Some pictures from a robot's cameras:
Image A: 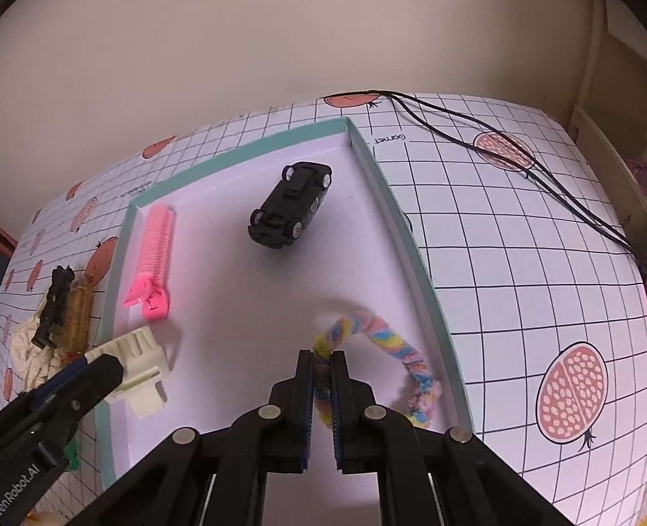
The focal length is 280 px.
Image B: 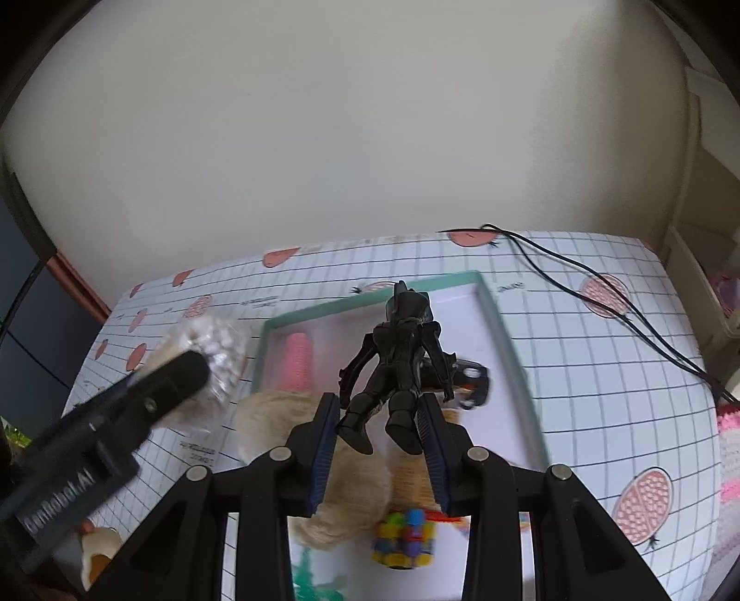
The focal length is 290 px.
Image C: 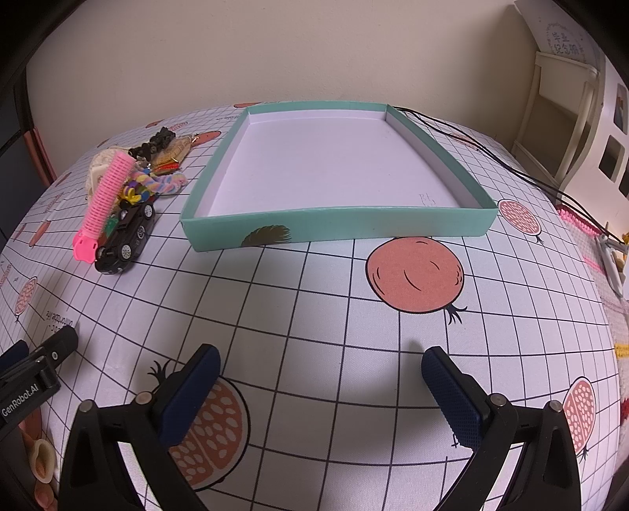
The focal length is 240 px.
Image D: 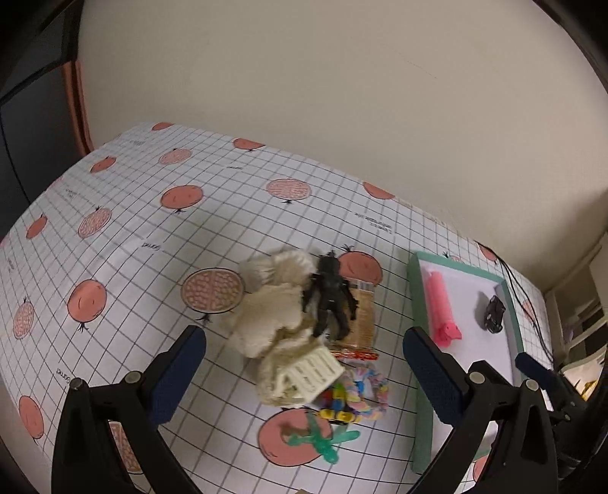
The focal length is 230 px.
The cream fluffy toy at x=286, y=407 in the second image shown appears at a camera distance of 18.2 centimeters.
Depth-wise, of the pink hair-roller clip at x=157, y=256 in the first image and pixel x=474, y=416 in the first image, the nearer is pixel x=474, y=416 in the first image.
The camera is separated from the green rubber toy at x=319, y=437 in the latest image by 17.2 centimeters.
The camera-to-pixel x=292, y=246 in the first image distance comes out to 19.3 centimeters.
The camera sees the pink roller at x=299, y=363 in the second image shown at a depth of 25.5 centimeters.
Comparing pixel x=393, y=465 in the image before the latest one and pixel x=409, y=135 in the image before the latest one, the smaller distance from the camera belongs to pixel x=393, y=465 in the image before the latest one.
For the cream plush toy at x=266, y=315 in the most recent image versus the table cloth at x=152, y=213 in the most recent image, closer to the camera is the cream plush toy.
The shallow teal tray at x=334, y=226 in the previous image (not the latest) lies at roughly 15.1 centimeters from the camera.
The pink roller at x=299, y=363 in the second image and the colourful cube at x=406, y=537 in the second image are 17.5 centimeters apart.
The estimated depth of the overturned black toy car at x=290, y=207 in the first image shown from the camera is 17.8 centimeters.
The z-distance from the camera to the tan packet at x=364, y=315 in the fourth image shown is 23.9 centimeters.
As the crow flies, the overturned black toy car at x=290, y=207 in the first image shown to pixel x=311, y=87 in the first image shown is 26.6 centimeters.
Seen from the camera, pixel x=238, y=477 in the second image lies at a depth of 6.8 centimeters.
